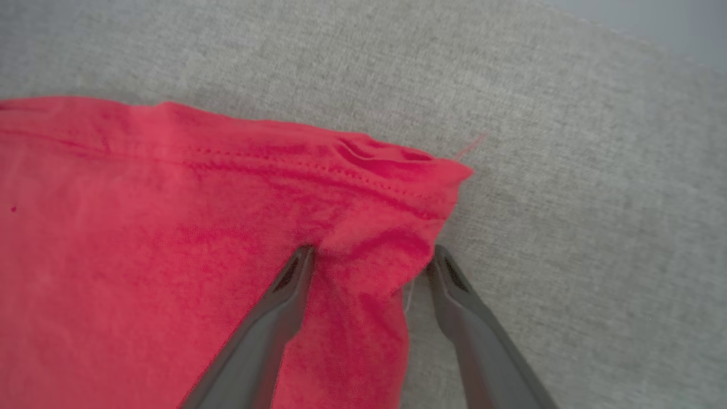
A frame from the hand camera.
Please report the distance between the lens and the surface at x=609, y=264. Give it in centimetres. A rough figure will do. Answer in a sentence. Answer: The photo places the surface at x=609, y=264 at a depth of 11 centimetres.
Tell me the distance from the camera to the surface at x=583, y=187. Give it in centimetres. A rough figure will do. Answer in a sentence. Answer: The distance from the camera to the surface at x=583, y=187 is 11 centimetres.
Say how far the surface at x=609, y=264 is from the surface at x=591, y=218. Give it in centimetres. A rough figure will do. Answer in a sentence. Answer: The surface at x=609, y=264 and the surface at x=591, y=218 are 2 centimetres apart.
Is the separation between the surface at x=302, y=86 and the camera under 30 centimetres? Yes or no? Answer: yes
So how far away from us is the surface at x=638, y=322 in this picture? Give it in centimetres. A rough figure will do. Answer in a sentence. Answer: The surface at x=638, y=322 is at a depth of 10 centimetres.
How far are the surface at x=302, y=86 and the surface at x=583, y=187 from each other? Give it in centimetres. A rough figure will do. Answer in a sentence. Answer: Taking depth into account, the surface at x=302, y=86 and the surface at x=583, y=187 are 12 centimetres apart.
